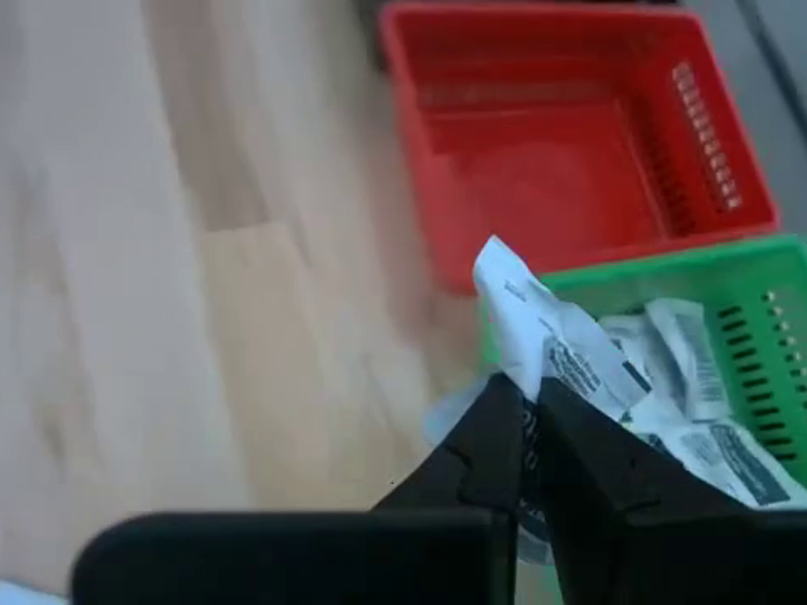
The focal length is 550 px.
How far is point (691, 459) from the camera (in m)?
0.21
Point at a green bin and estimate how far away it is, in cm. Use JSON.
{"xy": [789, 370], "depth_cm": 23.8}
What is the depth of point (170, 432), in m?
0.19
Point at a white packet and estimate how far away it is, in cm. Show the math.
Position in the image: (678, 316)
Edges: (671, 299), (711, 419)
Apparent span = √((711 − 671)² + (419 − 299)²) = 126 px
Physical span ≈ 5.4 cm
Distance from the camera = focal length × physical span ÷ apparent span = 550 × 5.4 ÷ 126 = 23.6 cm
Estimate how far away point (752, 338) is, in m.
0.25
